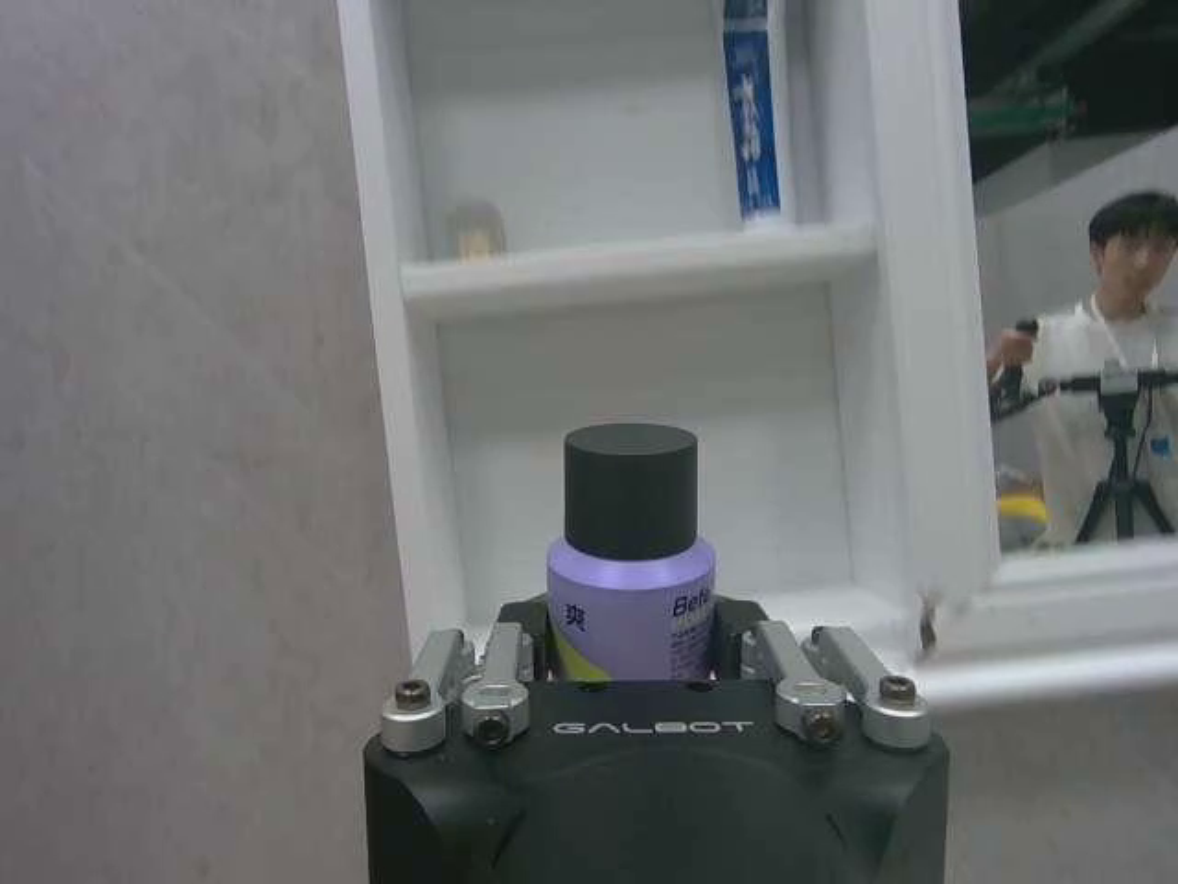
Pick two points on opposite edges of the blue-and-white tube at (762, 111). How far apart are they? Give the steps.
Real size ≈ 3.1 cm
Opposite edges: (731, 113), (784, 111)
Size in pixels = √((784 - 731)² + (113 - 111)²) = 53 px
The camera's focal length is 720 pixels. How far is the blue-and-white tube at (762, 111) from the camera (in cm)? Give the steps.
Distance from the camera = focal length · real size / size in pixels = 720 · 3.1 / 53 = 42.1 cm
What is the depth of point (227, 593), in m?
0.483
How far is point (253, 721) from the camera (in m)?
0.489
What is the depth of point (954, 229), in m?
0.366
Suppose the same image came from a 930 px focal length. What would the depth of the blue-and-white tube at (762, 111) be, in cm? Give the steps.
Distance from the camera = focal length · real size / size in pixels = 930 · 3.1 / 53 = 54.4 cm
